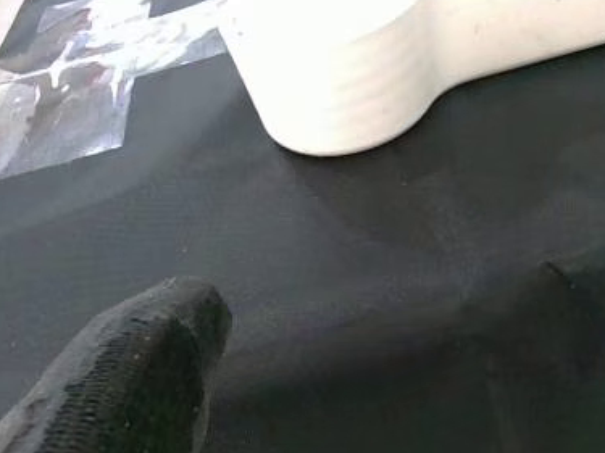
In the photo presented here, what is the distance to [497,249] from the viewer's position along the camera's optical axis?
175mm

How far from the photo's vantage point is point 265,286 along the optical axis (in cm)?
19.2

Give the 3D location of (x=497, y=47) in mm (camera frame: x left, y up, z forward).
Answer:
(-67, 62, 219)

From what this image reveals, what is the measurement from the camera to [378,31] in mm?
201

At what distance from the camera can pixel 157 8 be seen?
14.08 inches

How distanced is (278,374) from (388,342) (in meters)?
0.030

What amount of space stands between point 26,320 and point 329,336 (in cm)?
9.8

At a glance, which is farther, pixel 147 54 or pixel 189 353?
pixel 147 54

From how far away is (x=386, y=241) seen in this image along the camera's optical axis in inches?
7.39

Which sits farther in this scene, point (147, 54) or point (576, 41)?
point (147, 54)

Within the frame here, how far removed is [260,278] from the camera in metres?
0.195

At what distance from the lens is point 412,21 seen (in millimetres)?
205

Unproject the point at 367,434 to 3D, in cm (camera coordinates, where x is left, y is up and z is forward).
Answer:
(-1.8, -5.7, 18.2)

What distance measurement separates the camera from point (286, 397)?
17.5cm

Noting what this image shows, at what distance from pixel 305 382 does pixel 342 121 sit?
0.284 ft

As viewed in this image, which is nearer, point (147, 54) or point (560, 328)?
point (560, 328)

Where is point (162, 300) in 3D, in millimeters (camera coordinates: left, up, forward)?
(18, -10, 89)

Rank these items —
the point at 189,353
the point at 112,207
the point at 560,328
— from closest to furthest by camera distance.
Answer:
the point at 189,353 < the point at 560,328 < the point at 112,207

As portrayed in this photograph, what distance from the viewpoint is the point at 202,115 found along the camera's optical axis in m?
0.264

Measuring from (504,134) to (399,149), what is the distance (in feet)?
0.113

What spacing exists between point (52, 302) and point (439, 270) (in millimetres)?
121

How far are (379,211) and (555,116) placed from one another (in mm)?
67

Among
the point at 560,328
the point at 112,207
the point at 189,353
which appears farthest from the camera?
the point at 112,207
